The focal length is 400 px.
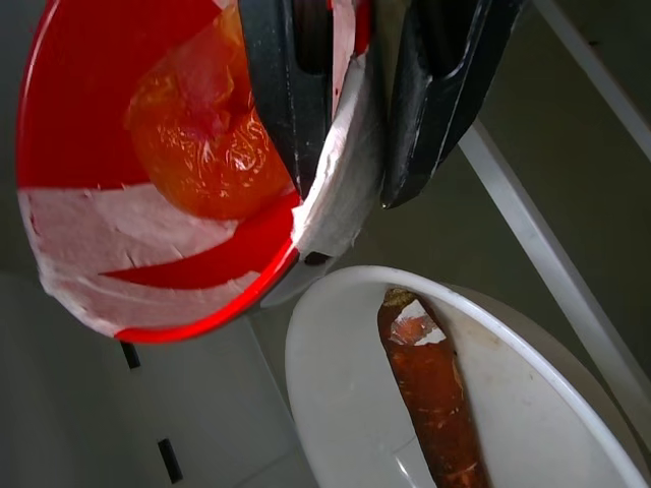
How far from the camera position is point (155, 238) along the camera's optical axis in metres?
0.155

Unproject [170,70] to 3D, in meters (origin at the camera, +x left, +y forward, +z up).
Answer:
(0.056, 0.145, 0.066)

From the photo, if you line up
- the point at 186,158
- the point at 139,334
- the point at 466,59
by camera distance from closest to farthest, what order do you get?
the point at 466,59 → the point at 139,334 → the point at 186,158

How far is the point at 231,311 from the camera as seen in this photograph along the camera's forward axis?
0.288 feet

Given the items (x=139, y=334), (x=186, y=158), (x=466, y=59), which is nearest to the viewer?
(x=466, y=59)

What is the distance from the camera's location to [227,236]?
15.5cm

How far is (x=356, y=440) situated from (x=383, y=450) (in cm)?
1.6

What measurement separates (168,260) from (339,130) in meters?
0.107

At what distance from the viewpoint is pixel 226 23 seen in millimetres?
133

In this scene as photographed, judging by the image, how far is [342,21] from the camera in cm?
6.6

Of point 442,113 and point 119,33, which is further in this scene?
point 119,33

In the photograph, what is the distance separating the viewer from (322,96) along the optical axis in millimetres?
66

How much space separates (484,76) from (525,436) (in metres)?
0.157

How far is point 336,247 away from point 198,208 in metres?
0.083

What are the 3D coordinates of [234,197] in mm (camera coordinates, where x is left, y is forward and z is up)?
(33, 144, 20)

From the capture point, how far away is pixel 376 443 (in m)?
0.224

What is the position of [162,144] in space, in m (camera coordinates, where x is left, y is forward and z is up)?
(0.060, 0.148, 0.040)

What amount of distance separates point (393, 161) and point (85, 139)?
138mm

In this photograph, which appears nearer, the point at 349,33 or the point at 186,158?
the point at 349,33

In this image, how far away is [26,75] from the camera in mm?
149

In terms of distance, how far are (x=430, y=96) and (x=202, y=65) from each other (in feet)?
0.331

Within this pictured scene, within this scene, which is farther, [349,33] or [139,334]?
[139,334]

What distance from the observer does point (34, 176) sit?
0.490 ft
